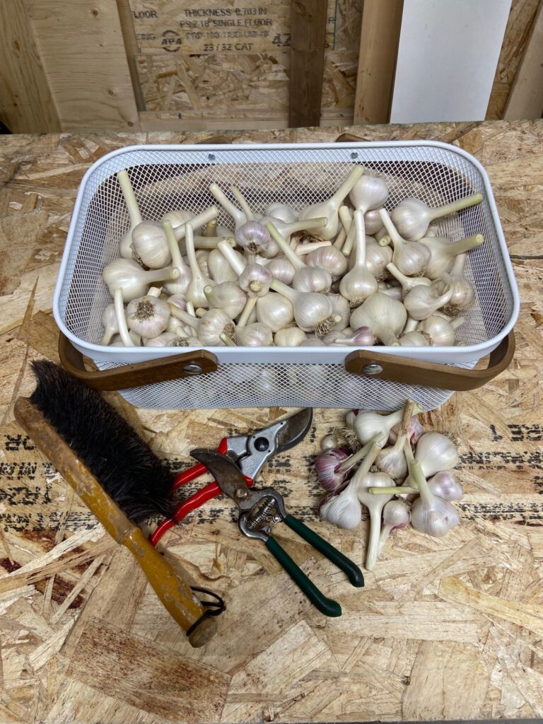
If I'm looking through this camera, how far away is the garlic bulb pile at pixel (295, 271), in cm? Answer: I'd estimate 75.3 cm.
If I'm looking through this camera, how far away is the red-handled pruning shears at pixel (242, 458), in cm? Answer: I'd estimate 70.7 cm.
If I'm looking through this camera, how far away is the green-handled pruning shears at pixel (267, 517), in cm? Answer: I'd estimate 67.9 cm.
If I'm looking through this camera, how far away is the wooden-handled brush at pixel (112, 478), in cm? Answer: I'd estimate 66.9 cm.
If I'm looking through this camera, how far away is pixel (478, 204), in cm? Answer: I'd estimate 76.9 cm.
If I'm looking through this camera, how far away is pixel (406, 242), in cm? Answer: I'd estimate 75.9 cm.
